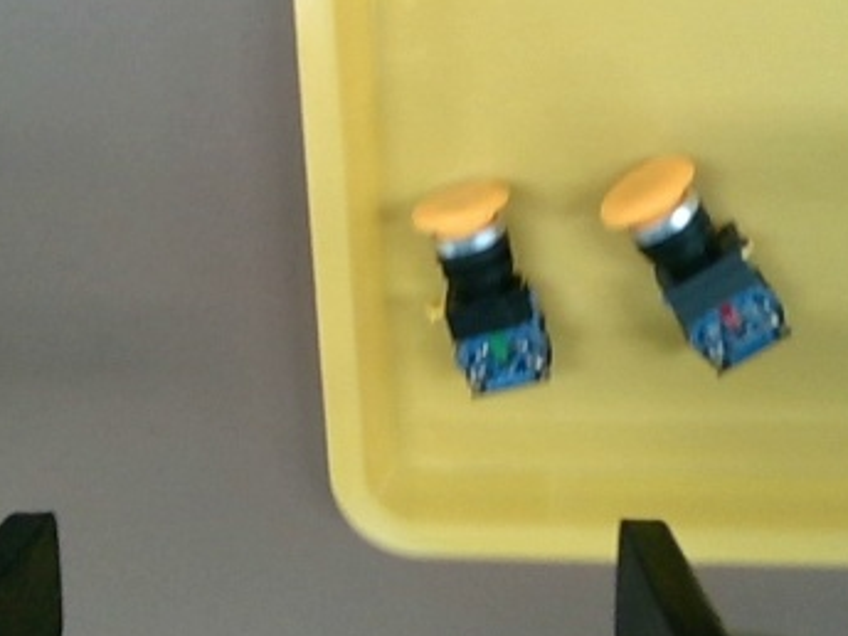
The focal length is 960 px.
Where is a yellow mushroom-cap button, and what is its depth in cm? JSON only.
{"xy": [656, 186], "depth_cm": 35.0}
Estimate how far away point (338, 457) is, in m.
0.390
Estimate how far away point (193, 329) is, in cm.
41.4
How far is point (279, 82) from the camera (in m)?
0.383
